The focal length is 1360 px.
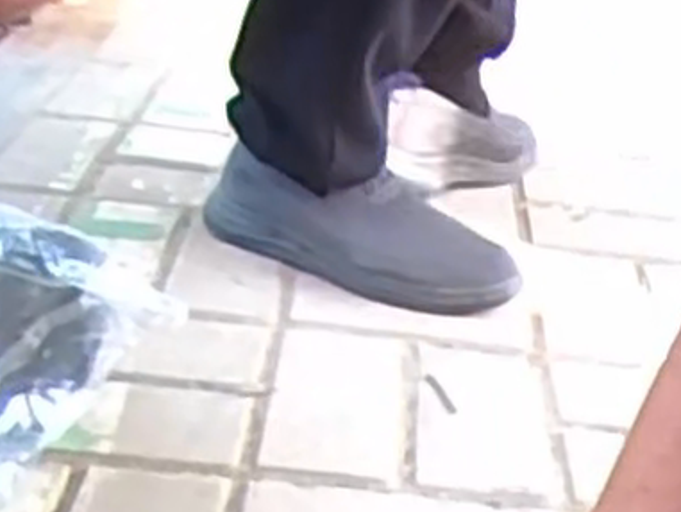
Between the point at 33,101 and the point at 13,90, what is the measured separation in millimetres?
37

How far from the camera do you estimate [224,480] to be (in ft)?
2.745

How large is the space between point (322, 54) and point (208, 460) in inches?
12.67

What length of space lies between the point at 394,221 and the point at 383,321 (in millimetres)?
83

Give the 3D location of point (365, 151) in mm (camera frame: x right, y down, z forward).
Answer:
(20, -82, 1060)

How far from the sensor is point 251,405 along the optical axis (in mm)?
908

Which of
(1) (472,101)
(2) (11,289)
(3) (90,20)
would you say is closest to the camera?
(2) (11,289)

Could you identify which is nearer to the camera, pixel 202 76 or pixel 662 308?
pixel 662 308

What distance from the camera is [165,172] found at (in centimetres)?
125.6

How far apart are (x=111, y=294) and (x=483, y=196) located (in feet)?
1.839

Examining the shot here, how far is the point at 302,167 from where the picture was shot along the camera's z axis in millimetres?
1054

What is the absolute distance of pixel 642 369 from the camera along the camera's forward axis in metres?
1.002

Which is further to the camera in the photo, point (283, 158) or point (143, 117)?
point (143, 117)

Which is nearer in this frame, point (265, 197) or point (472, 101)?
point (265, 197)

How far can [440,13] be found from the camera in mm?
1109

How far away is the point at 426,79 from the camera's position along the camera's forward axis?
46.11 inches

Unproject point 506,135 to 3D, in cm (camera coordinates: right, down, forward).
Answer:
(15.8, -11.5, 128.6)

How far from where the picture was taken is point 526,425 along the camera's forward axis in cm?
92.8

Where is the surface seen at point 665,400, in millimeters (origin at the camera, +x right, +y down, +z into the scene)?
(65, 29, 269)

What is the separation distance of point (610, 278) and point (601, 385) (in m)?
0.188

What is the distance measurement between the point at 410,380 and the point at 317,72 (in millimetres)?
239

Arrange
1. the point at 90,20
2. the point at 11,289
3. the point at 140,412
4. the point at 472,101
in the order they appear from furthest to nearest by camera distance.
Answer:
the point at 90,20, the point at 472,101, the point at 140,412, the point at 11,289

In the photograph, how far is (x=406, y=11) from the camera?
1055 mm
